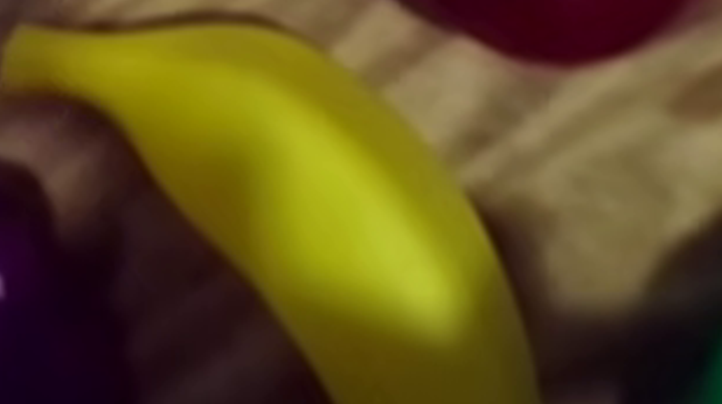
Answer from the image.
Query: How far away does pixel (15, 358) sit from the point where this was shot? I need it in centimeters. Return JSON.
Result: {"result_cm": 12.4}
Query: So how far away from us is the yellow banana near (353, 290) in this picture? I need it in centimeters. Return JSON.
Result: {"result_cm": 13.1}
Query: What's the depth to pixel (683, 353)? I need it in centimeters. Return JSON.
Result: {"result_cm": 17.7}
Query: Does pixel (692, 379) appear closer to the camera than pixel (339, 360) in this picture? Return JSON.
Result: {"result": false}
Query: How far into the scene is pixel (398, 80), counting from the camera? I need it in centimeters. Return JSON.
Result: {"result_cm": 15.9}
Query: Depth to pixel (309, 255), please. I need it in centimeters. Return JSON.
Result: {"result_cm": 13.1}
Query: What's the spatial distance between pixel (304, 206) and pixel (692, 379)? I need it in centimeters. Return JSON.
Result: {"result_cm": 9.9}
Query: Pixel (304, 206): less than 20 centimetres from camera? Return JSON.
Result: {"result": true}
